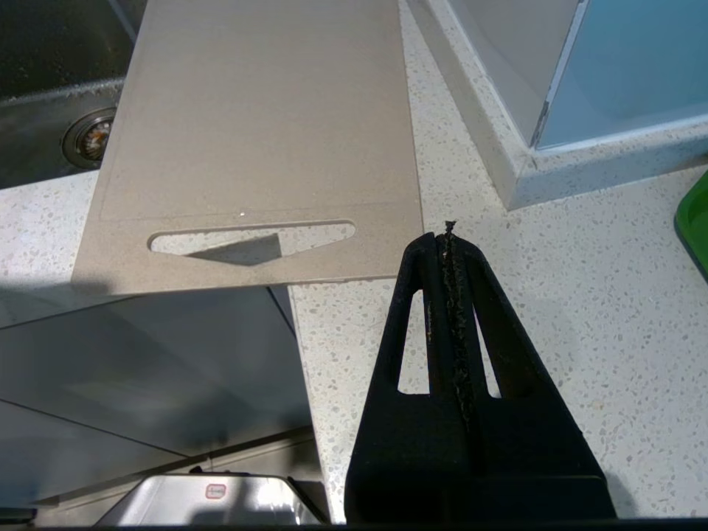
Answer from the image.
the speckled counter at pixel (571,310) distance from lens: 0.303 meters
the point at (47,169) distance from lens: 0.695 meters
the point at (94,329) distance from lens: 0.403 meters
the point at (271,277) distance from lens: 0.328 meters
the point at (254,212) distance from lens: 0.350 meters
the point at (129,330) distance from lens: 0.416 meters
